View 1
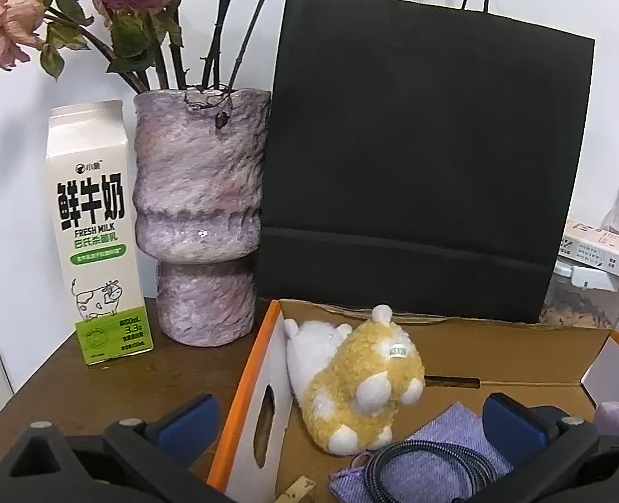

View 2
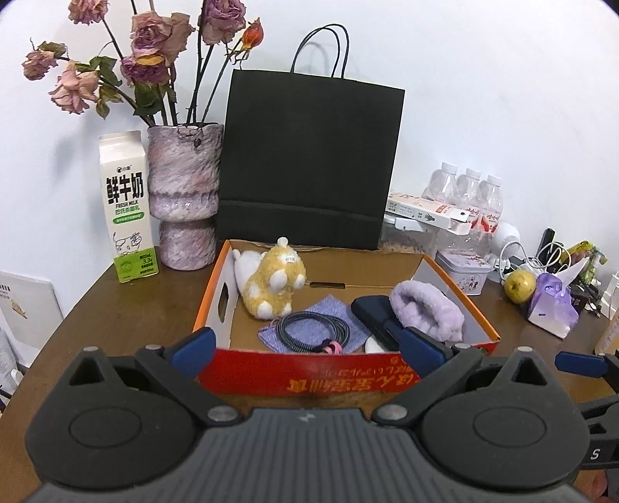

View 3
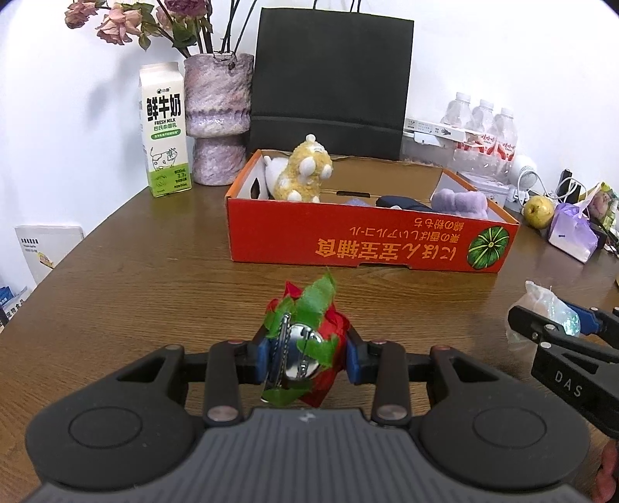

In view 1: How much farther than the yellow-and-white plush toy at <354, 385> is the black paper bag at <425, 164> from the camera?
About 78 millimetres
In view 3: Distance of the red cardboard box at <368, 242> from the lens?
About 280 millimetres
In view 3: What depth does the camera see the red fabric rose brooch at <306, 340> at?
About 119 millimetres
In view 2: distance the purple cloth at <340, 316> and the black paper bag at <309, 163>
About 222 millimetres
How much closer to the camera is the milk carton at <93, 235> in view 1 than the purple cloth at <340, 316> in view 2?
79 millimetres
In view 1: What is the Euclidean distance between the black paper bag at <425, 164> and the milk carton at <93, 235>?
About 277 millimetres
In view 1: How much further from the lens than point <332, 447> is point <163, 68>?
About 55 millimetres
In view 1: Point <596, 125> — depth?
About 368 millimetres
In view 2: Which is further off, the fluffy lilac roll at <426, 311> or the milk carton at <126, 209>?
The milk carton
